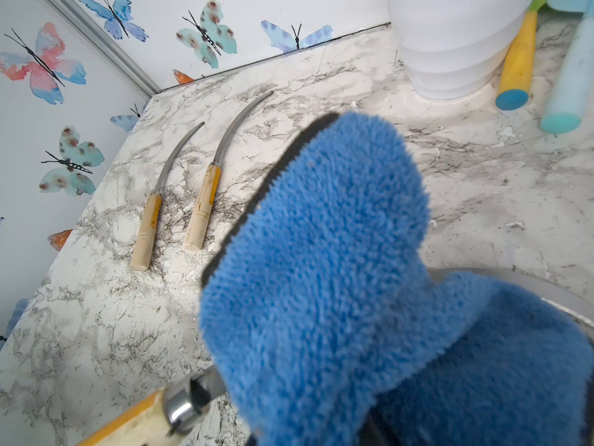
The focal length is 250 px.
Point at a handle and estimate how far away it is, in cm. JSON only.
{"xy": [564, 112], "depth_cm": 20.5}
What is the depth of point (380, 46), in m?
0.37
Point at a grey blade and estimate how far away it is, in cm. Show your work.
Pixel: (171, 158)
Endpoints: (154, 189), (196, 125)
Size in the image = √((196 - 154)² + (189 - 125)²) = 77 px
True size ≈ 14.5 cm
Depth = focal length × true size / size in the image = 250 × 14.5 / 77 = 47.1 cm
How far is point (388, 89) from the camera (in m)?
0.33
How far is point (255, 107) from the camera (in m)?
0.44
